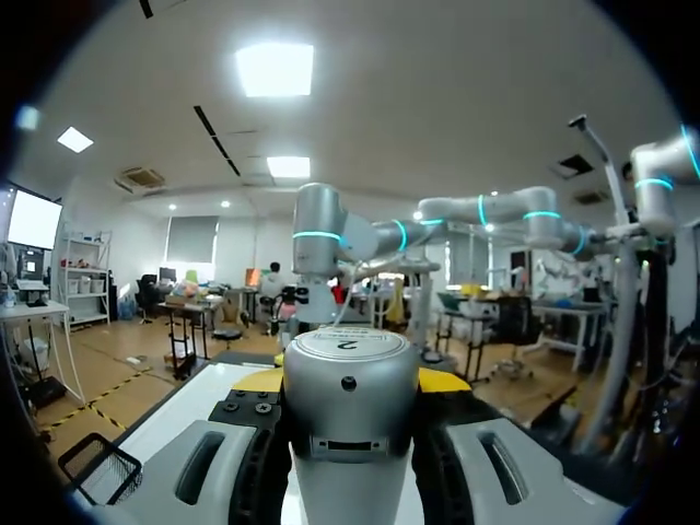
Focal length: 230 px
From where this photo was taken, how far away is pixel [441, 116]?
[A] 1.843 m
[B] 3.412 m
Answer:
[A] 1.843 m
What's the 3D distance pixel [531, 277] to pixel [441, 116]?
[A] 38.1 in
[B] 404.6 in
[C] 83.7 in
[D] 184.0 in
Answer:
[D] 184.0 in
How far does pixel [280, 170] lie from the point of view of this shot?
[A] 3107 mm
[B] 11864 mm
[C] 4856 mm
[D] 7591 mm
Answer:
[A] 3107 mm
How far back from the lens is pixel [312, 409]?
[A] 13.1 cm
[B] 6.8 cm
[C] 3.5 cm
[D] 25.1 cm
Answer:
[B] 6.8 cm
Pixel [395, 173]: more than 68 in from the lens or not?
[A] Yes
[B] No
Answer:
[A] Yes
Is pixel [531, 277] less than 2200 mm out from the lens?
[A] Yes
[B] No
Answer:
[B] No
